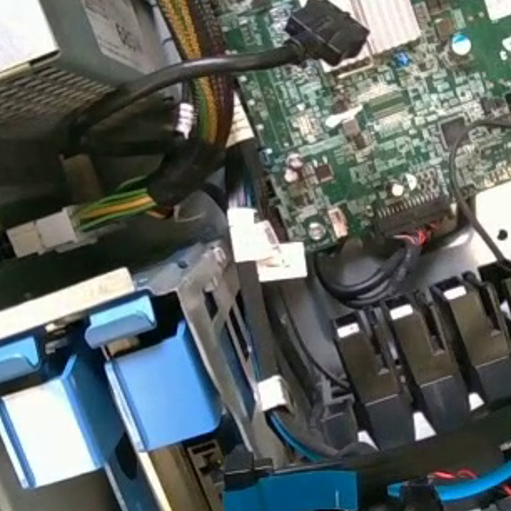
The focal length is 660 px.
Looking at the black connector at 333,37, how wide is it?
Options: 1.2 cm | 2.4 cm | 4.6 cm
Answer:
2.4 cm
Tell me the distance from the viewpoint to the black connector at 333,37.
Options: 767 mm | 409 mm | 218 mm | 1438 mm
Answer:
218 mm
